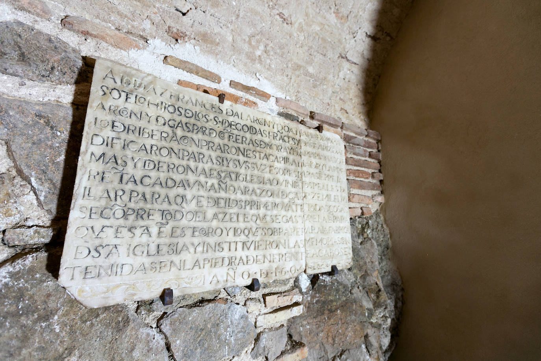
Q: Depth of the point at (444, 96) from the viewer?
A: The point at (444, 96) appears at a camera distance of 147.8 cm.
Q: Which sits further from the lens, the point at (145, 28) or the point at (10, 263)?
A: Given the point at (10, 263) and the point at (145, 28), the farther one from the lens is the point at (145, 28).
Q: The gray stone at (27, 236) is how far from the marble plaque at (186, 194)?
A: Measured in 3D, the distance from the marble plaque at (186, 194) to the gray stone at (27, 236) is 47.1 cm.
